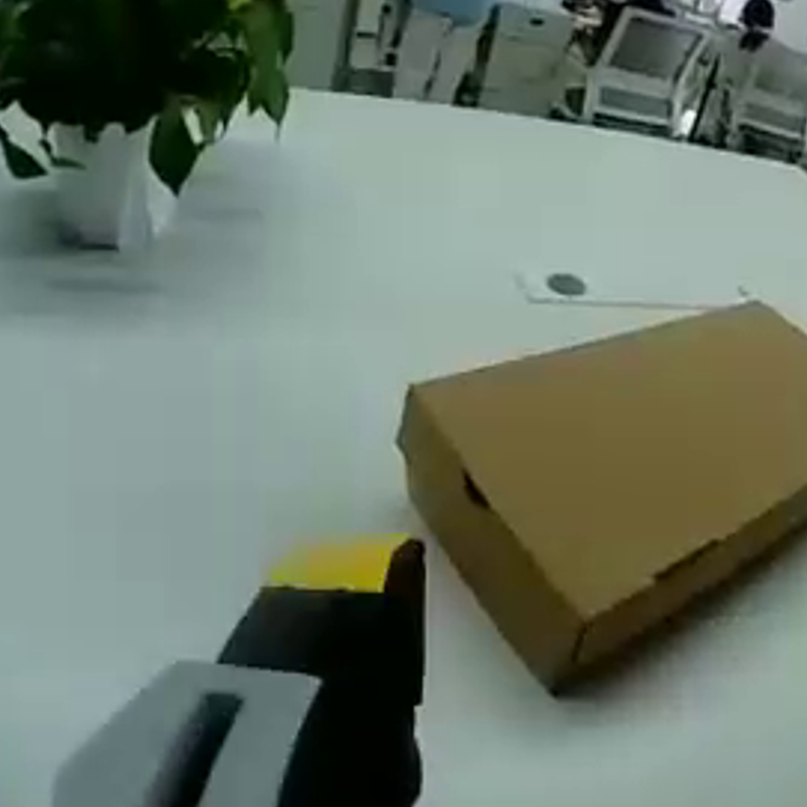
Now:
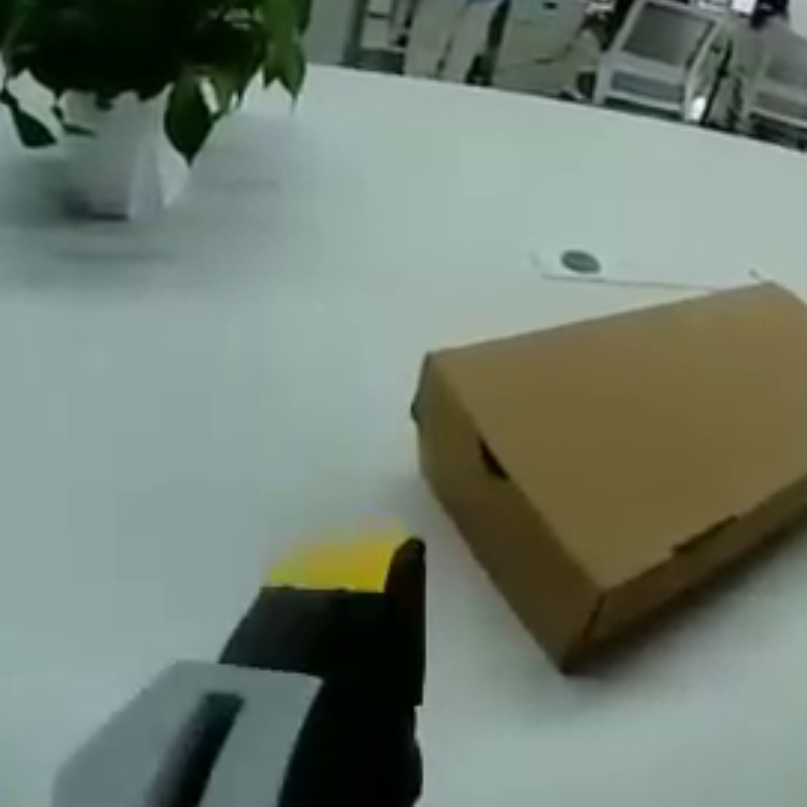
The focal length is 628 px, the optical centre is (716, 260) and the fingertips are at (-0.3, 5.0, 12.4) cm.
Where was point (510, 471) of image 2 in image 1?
[492, 503]
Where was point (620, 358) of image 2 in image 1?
[603, 385]
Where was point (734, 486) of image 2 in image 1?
[719, 508]
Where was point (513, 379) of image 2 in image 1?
[496, 408]
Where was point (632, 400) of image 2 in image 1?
[615, 427]
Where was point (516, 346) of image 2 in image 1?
[500, 375]
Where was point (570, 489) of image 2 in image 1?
[552, 518]
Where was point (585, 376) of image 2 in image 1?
[567, 404]
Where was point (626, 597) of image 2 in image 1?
[609, 624]
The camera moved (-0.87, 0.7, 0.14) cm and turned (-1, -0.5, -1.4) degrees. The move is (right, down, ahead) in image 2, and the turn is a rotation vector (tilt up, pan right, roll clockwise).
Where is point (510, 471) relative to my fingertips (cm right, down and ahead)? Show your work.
Match in image 1: (492, 503)
Lens distortion: too large to triangulate
Depth by eye ≈ 24.8 cm
Right of the camera ≈ -8.8 cm
Down from the camera ≈ 9.1 cm
Offset = (right, down, depth) − fingertips = (-8.8, 9.1, 24.8) − (-0.3, 5.0, 12.4) = (-8.5, 4.1, 12.4) cm
If I closed now, would that point be between the fingertips? no
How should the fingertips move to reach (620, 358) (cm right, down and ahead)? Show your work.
Match in image 1: (603, 385)
Lens distortion: too large to triangulate
Depth by eye ≈ 34.7 cm
Right of the camera = (x − centre x) × depth / focal length = (620 − 716) × 34.7 / 628 = -5.3 cm
Down from the camera = (y − centre y) × depth / focal length = (358 − 260) × 34.7 / 628 = 5.4 cm
Offset = (right, down, depth) − fingertips = (-5.3, 5.4, 34.7) − (-0.3, 5.0, 12.4) = (-5.0, 0.4, 22.3) cm
If I closed now, would that point be between the fingertips? no
